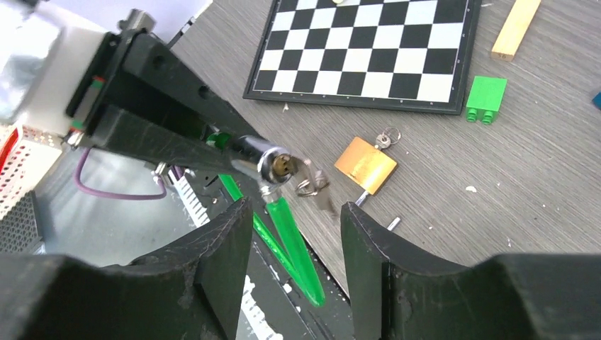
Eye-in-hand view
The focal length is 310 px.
Q1. How far is the brass padlock from me, looking through this camera?
A1. ~0.383 meters

Q2. Can I get the width of the brass padlock?
A2. ~0.064 meters

